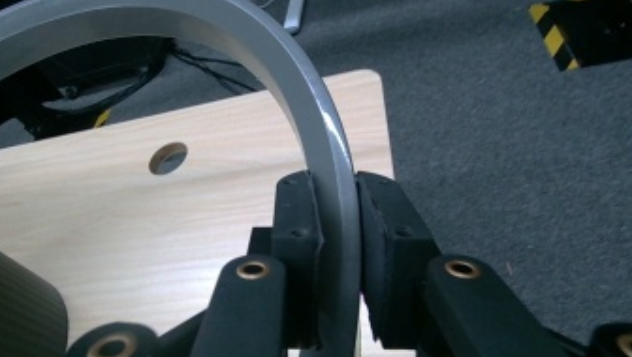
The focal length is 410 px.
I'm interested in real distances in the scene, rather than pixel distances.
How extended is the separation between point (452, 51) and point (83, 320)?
1352 mm

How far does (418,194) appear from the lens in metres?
1.097

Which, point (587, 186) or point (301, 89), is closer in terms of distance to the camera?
point (301, 89)

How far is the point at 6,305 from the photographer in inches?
12.29

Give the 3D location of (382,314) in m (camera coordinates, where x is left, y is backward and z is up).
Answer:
(-0.013, -0.080, -0.027)

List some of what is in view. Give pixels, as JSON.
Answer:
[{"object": "grey ring", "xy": [277, 49]}]

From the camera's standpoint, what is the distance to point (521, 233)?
963 millimetres

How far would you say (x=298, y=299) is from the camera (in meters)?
0.077

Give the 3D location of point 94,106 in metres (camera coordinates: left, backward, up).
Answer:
(0.982, -1.766, 0.322)

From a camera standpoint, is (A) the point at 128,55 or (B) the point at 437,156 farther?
(A) the point at 128,55

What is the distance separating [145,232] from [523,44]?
1336 mm

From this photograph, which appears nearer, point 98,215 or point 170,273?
point 170,273

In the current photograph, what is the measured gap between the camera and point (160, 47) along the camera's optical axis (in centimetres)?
182.2

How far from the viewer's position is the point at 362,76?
46.4 centimetres

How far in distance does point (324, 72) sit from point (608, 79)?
2.829 ft

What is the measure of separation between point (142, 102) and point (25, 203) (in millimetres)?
1359

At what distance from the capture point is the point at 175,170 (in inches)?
17.68

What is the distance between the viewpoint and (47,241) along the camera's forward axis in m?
0.435
